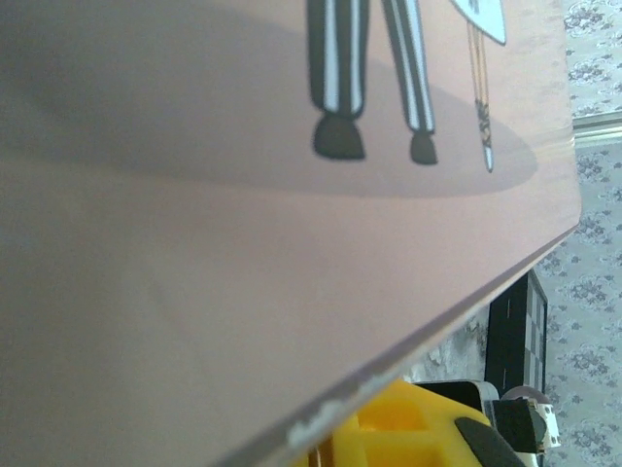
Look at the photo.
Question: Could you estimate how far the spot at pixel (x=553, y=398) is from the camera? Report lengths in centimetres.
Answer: The spot at pixel (x=553, y=398) sits 62.0 cm from the camera.

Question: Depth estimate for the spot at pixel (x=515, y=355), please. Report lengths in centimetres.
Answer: Seen from the camera, the spot at pixel (x=515, y=355) lies at a depth of 42.7 cm.

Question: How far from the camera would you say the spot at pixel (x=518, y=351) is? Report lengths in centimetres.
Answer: The z-distance from the camera to the spot at pixel (x=518, y=351) is 42.7 cm.

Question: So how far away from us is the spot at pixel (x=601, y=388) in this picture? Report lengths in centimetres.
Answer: The distance between the camera and the spot at pixel (x=601, y=388) comes out to 59.1 cm.

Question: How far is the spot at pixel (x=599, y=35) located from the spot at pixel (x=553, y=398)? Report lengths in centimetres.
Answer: The spot at pixel (x=599, y=35) and the spot at pixel (x=553, y=398) sit about 55.6 cm from each other.

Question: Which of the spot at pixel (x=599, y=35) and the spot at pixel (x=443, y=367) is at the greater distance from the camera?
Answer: Checking the spot at pixel (x=599, y=35) against the spot at pixel (x=443, y=367), the farther from the camera turns out to be the spot at pixel (x=599, y=35).

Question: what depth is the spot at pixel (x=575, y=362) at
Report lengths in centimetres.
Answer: Measured from the camera, the spot at pixel (x=575, y=362) is 62.0 cm away.

